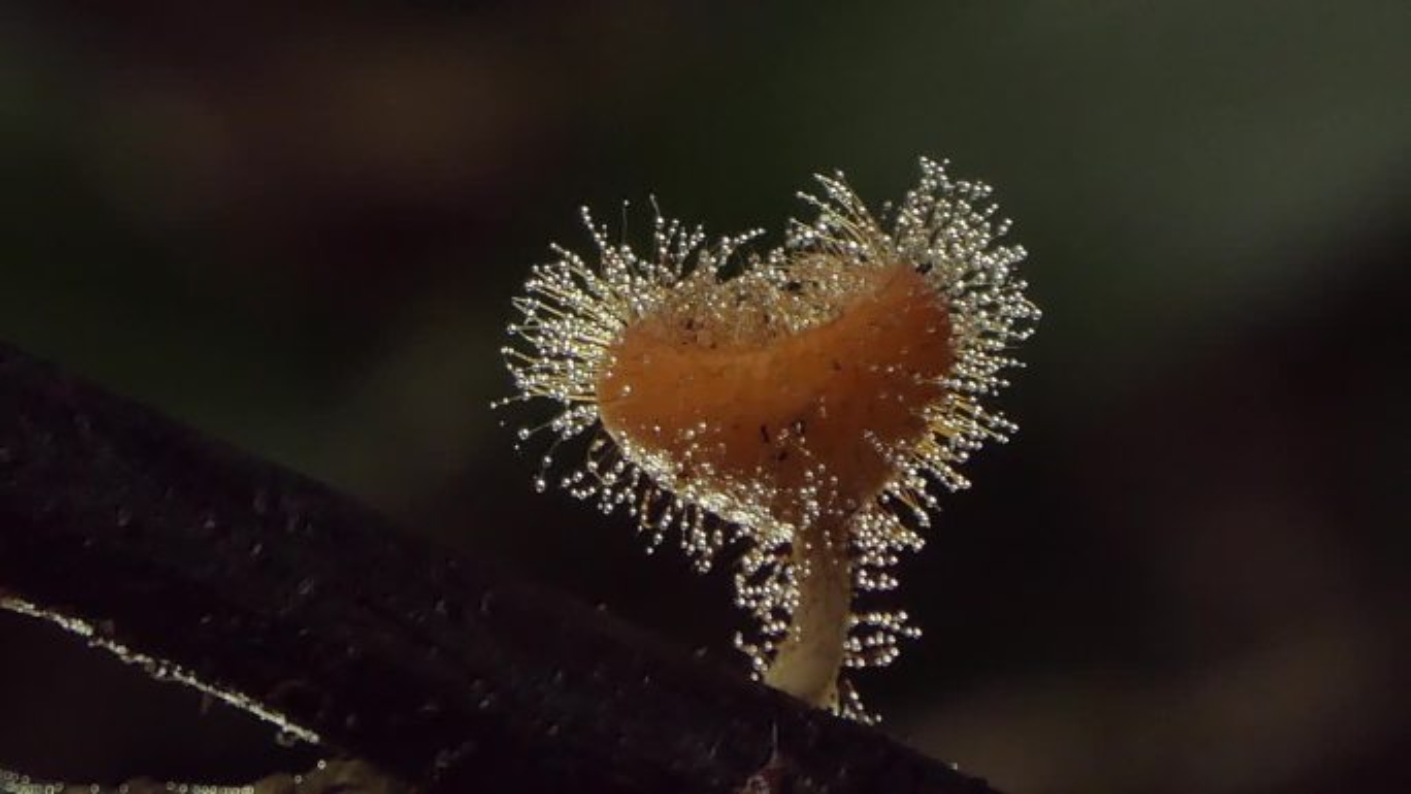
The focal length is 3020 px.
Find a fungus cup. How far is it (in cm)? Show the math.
Position in the image: (786, 399)
Endpoints: (539, 481), (1034, 320)
Size in pixels = √((1034 − 539)² + (481 − 320)²) = 521 px
Actual size ≈ 1.7 cm
Depth = focal length × actual size / size in pixels = 3020 × 1.7 / 521 = 9.9 cm
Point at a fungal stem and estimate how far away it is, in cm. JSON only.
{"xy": [817, 615], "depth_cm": 9.8}
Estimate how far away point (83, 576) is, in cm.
8.7
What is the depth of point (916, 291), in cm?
10.1
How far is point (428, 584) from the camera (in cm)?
9.0
